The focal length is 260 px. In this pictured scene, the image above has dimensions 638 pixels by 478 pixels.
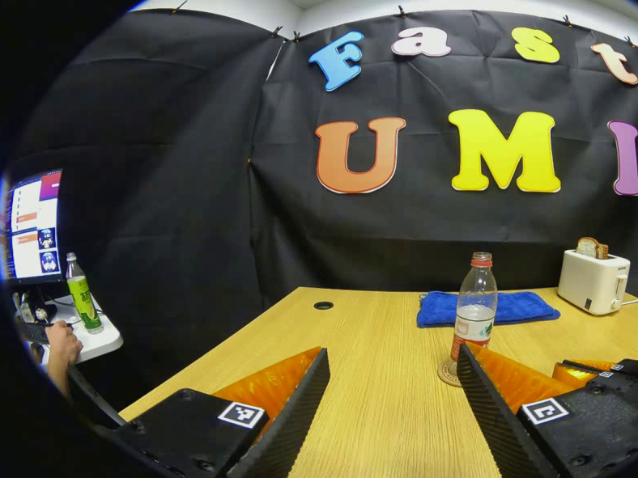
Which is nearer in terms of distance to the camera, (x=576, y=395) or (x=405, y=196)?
(x=576, y=395)

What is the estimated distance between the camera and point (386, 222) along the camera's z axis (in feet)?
2.329

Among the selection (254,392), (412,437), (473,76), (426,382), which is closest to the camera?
(254,392)

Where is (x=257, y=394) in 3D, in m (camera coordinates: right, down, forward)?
(-0.034, 0.078, 0.098)

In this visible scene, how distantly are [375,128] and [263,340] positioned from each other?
722mm

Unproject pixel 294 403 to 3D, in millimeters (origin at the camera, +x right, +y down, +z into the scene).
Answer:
(-17, 77, 90)

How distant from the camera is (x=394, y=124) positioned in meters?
0.703

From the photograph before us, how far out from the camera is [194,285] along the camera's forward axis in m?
0.733

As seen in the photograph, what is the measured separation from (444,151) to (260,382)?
29.10 inches

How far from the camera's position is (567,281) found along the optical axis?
439 mm

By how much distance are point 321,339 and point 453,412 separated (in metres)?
0.293

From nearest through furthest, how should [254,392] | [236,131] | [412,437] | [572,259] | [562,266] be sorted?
[254,392] → [412,437] → [572,259] → [562,266] → [236,131]

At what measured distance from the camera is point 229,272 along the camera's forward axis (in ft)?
2.658

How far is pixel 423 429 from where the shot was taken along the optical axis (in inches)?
8.02

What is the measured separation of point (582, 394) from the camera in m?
0.039

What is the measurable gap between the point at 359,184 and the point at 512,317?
579mm

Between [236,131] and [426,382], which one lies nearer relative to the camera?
[426,382]

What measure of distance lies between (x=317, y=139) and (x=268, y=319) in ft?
2.095

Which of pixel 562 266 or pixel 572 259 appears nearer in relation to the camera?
pixel 572 259

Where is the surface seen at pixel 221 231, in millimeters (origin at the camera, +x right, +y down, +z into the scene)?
(-318, -27, 795)

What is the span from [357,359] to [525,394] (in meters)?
0.358

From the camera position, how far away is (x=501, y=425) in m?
0.053

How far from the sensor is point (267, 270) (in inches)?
35.27
